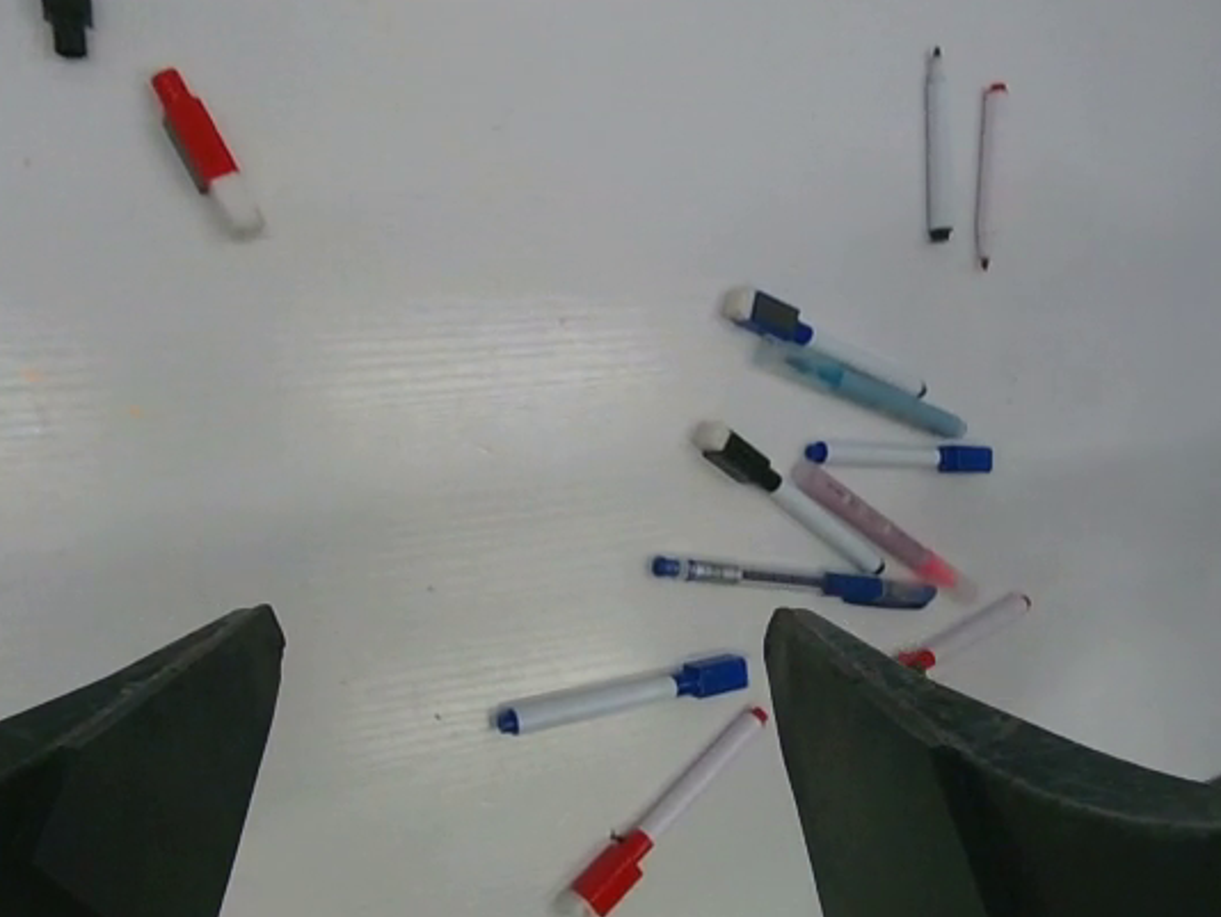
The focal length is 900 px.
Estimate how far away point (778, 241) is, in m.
0.370
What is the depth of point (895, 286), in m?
0.399
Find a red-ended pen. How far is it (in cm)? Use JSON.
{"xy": [202, 149], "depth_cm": 26.3}
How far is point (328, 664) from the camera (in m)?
0.294
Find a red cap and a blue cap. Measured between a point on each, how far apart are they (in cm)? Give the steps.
Red cap: at (609, 879), depth: about 33.1 cm
Blue cap: at (712, 675), depth: about 35.0 cm
Gap across the image: about 8.3 cm
Depth gap = 35.0 - 33.1 = 1.9 cm
Straight-line distance = sqrt(gap across the image^2 + depth gap^2) = sqrt(8.3^2 + 1.9^2) = 8.5 cm
